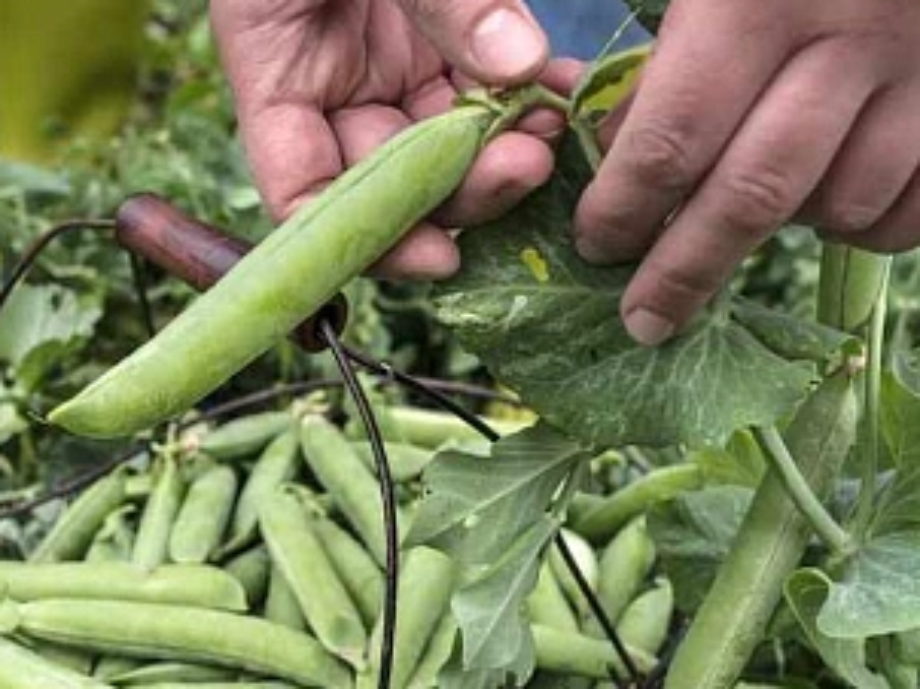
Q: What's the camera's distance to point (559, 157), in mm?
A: 459mm or so.
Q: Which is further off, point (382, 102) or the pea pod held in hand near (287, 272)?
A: Point (382, 102), it's more distant.
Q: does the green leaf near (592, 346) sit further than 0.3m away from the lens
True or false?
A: True.
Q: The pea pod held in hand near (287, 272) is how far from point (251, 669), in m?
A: Roughly 0.150m in a straight line.
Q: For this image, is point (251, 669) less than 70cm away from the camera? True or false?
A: True.
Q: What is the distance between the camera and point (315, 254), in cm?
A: Depth: 45.3cm.
